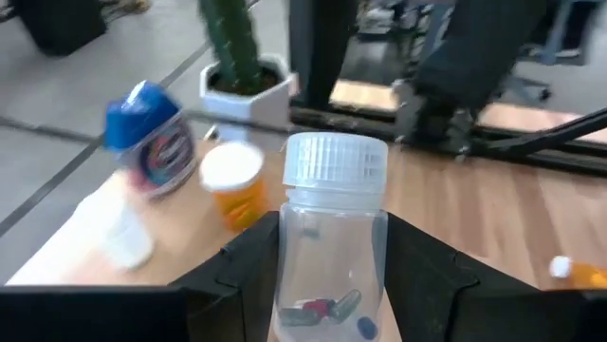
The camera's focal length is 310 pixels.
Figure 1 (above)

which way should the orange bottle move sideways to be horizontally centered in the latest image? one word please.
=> left
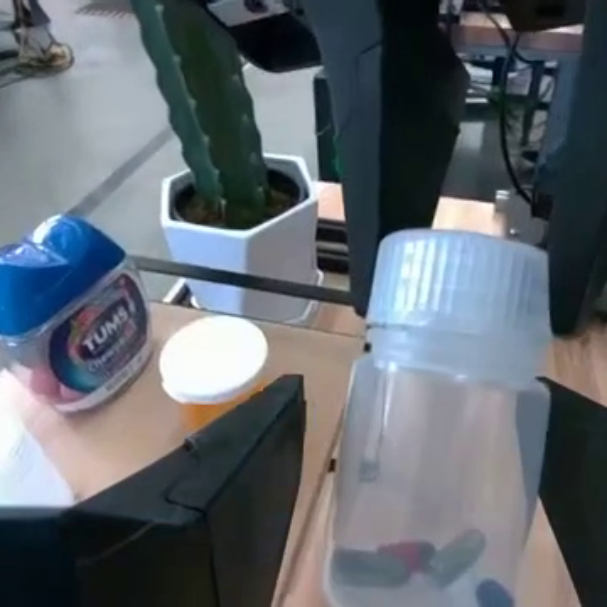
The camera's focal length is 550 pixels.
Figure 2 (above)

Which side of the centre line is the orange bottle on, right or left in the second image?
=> left
